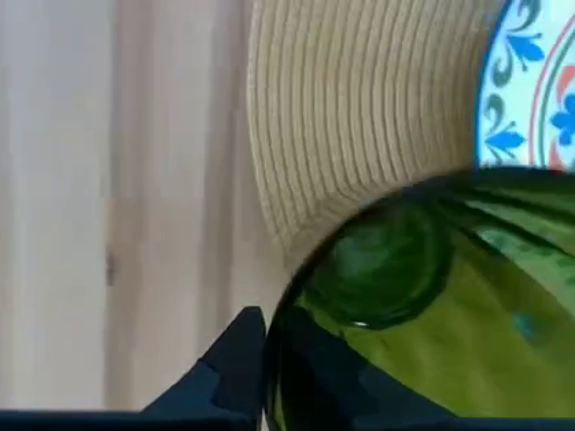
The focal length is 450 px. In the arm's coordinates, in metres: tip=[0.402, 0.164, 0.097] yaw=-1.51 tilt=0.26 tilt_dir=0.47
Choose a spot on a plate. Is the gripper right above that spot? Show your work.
Plate: pixel (572, 84)
Going straight down, the gripper lands at: (275, 272)
Offset right in the picture ≈ 0.120 m
Offset up in the picture ≈ 0.078 m
Picture right, in the arm's axes = (cos(yaw), sin(yaw)) = (cos(-1.51), sin(-1.51)) = (0.061, -0.998)
Picture up, in the arm's axes = (-sin(yaw), cos(yaw)) = (0.998, 0.061)
Move = offset right × picture right + offset up × picture up = 0.120 × (0.061, -0.998) + 0.078 × (0.998, 0.061) = (0.085, -0.115) m
Target = tip + move = (0.402, 0.164) + (0.085, -0.115) = (0.487, 0.049) m
Length of the move = √(0.085² + (-0.115)²) = 0.143 m
Lined up (within 0.02 m)? 0.143 ≥ 0.02, so no
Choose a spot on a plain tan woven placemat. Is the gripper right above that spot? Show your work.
Plain tan woven placemat: pixel (365, 63)
Going straight down, the gripper lands at: (275, 272)
Offset right in the picture ≈ 0.037 m
Offset up in the picture ≈ 0.089 m
Picture right, in the arm's axes = (cos(yaw), sin(yaw)) = (cos(-1.51), sin(-1.51)) = (0.061, -0.998)
Picture up, in the arm's axes = (-sin(yaw), cos(yaw)) = (0.998, 0.061)
Move = offset right × picture right + offset up × picture up = 0.037 × (0.061, -0.998) + 0.089 × (0.998, 0.061) = (0.091, -0.031) m
Target = tip + move = (0.402, 0.164) + (0.091, -0.031) = (0.493, 0.133) m
Length of the move = √(0.091² + (-0.031)²) = 0.096 m
Lined up (within 0.02 m)? 0.096 ≥ 0.02, so no
